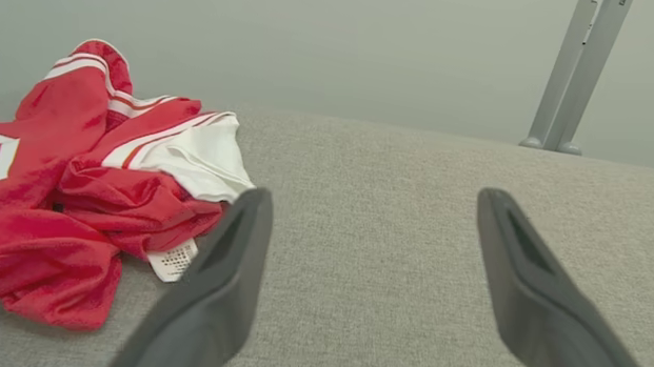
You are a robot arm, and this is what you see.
### Please tell me the depth of the point at x=167, y=124 as seen from the camera. Roughly is fine. Write numbers in words.
Three hundred eighty-six millimetres

### How far into the scene is the crumpled garment @ x=43, y=226, counting from the camera? Roughly is fine. Write numbers in words.
Two hundred fifty millimetres

### how much farther is the point at x=482, y=174 compared to the point at x=47, y=161
Roughly is fine. Write numbers in words.
One hundred thirty-seven millimetres

### Quick sanity check: the point at x=371, y=139 more than 210 millimetres out from the camera? (yes/no)
Yes

### What's the depth to the point at x=618, y=271? Roughly is fine. Write numbers in words.
Three hundred twenty-one millimetres

### Guess how far the point at x=440, y=306 is from the lens. Roughly is fine. Write numbers in words.
Two hundred seventy-nine millimetres

### Tell me the distance from the viewpoint to the point at x=531, y=263. Roughly is fine. Write numbers in words.
Eighty-two millimetres

